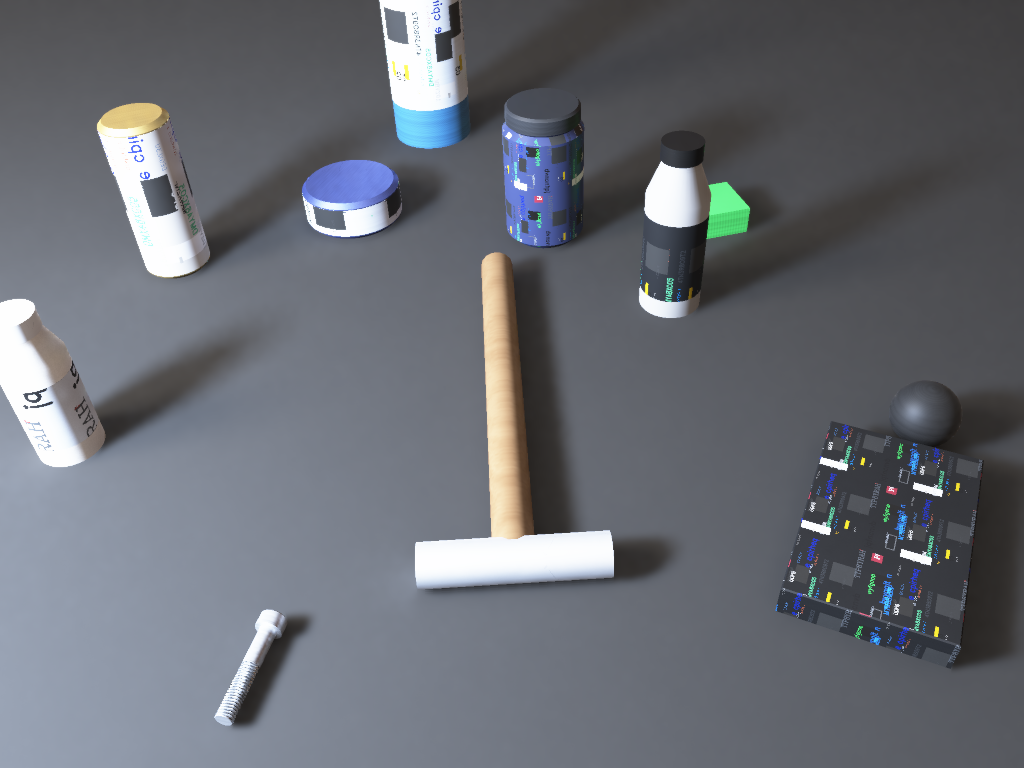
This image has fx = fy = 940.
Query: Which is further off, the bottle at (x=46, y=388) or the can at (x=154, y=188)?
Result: The can.
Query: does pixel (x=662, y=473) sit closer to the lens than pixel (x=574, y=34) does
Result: Yes.
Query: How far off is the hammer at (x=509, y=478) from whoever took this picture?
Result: Approx. 56 cm.
